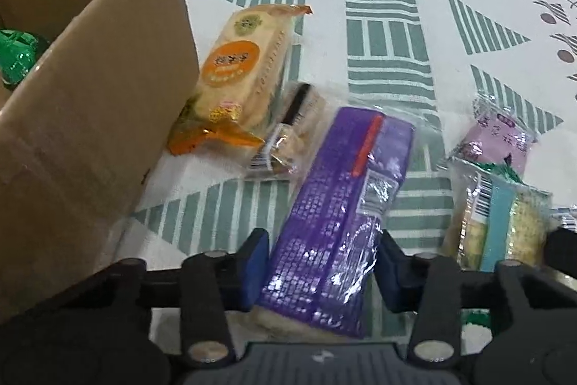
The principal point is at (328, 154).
1. Please provide the camera-relative position of the long purple snack packet as an (x, y, z) triple in cm, using the convention x right, y down, z forward.
0.1, 4.1, 14.3
